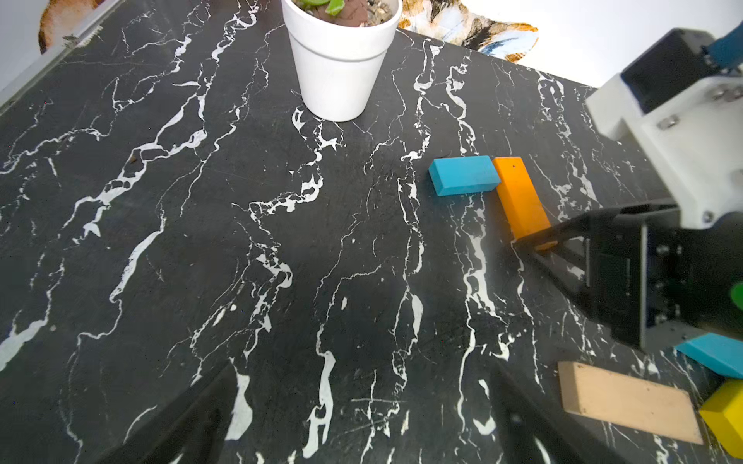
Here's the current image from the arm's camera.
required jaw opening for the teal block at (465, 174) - 33 millimeters
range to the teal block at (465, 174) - 236 millimeters
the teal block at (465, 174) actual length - 64 millimeters
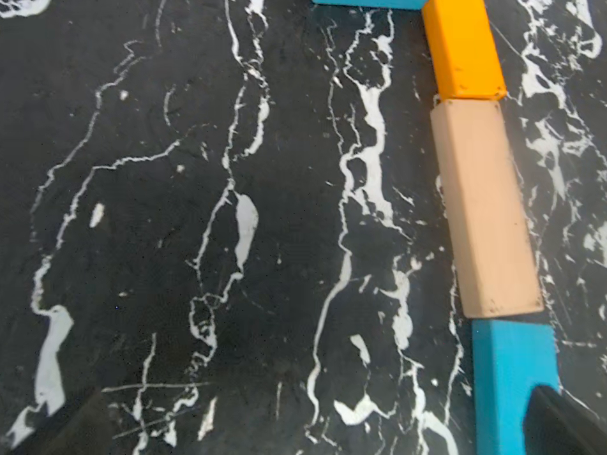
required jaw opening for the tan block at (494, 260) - 33 millimeters
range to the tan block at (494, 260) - 178 millimeters
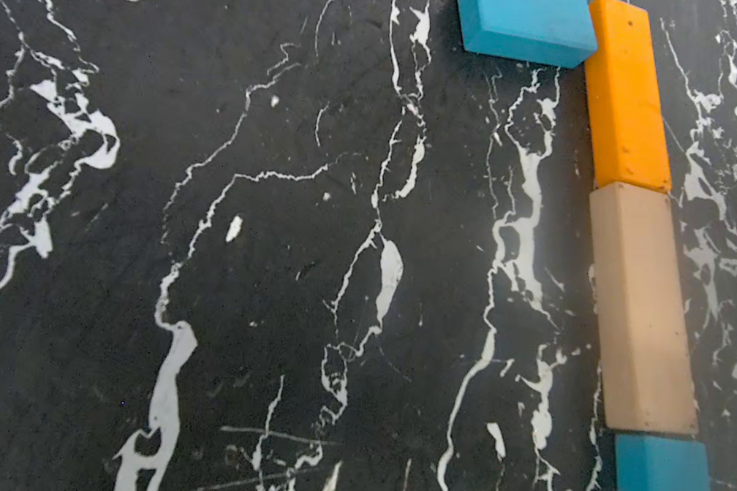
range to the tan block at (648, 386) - 179 millimeters
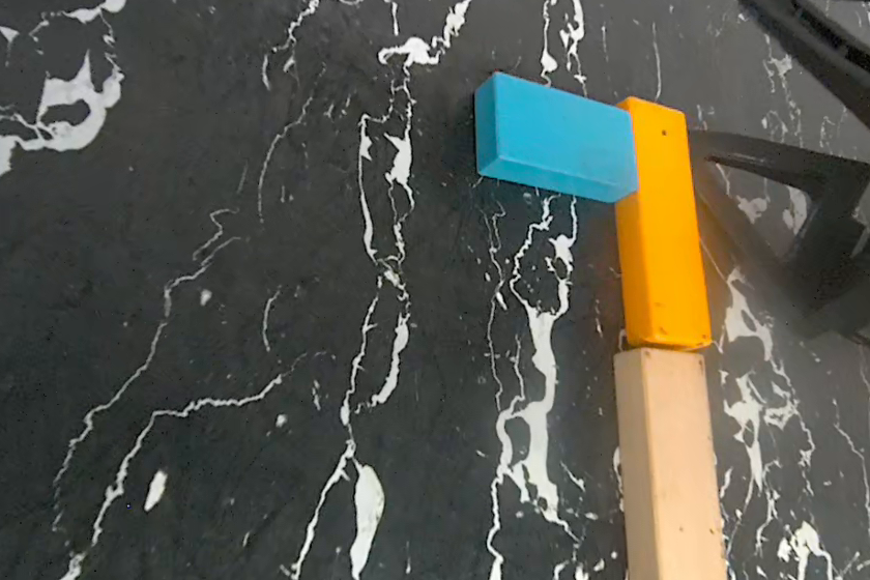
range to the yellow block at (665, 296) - 244 millimeters
